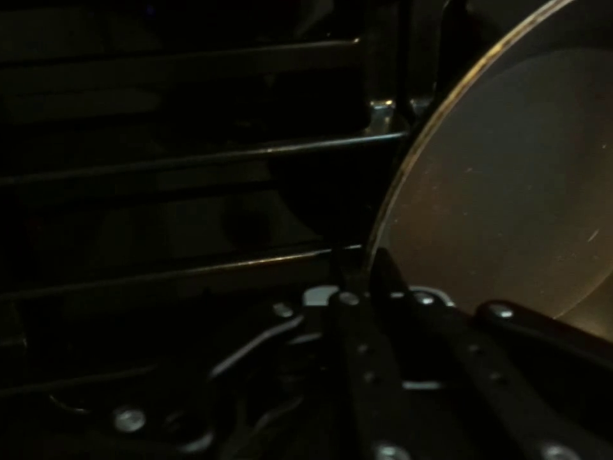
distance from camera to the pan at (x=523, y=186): 18.7cm.
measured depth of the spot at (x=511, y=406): 8.2cm.
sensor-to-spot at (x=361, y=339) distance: 10.3cm.
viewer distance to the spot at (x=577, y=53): 16.5cm.
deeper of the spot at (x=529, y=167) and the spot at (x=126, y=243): The spot at (x=126, y=243).
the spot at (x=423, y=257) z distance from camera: 18.4cm.
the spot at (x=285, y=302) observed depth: 12.3cm.
